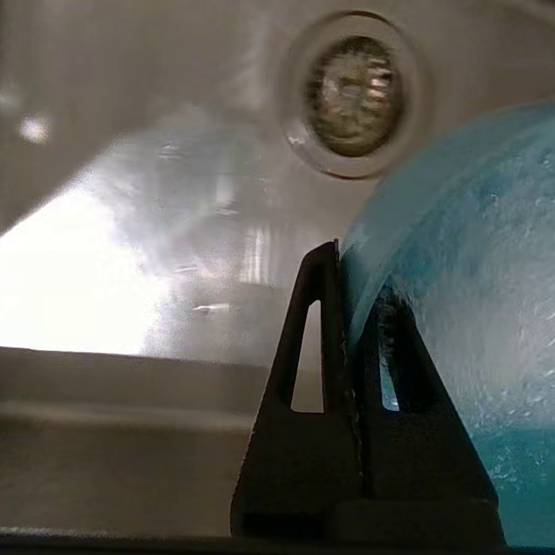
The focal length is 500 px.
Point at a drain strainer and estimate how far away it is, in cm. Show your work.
Location: (354, 87)
Endpoints: (290, 143), (411, 48)
Size in the image = √((411 − 290)² + (143 − 48)²) = 154 px
Actual size ≈ 11.1 cm
Depth = focal length × actual size / size in the image = 500 × 11.1 / 154 = 36.0 cm
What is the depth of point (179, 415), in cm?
37.8
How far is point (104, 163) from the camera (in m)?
0.314
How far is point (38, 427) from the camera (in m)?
0.342
